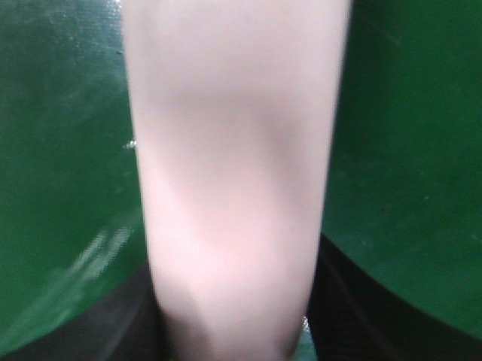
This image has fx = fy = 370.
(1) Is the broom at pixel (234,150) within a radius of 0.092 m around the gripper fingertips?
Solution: yep
